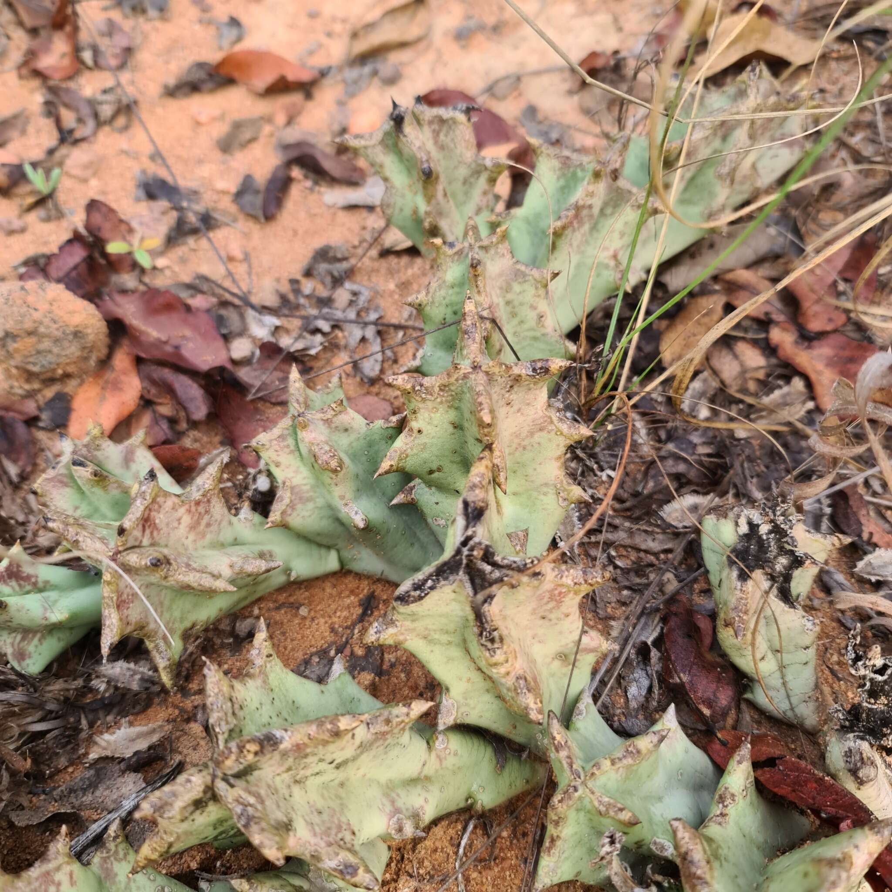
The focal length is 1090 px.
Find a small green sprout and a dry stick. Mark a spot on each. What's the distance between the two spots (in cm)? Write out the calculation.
Small green sprout: pixel (136, 250), depth ≈ 30.3 cm
Dry stick: pixel (169, 168), depth ≈ 32.9 cm
Gap across the image ≈ 2.9 cm
Depth gap = 32.9 − 30.3 = 2.6 cm
Total distance = √(gap across the image² + depth gap²) = √(2.9² + 2.6²) = 3.9 cm
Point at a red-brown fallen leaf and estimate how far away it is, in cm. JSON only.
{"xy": [168, 329], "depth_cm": 27.9}
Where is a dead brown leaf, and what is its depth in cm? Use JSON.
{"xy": [760, 43], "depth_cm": 30.9}
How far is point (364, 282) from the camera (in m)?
0.307
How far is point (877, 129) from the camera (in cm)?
30.4
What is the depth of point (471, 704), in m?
0.206
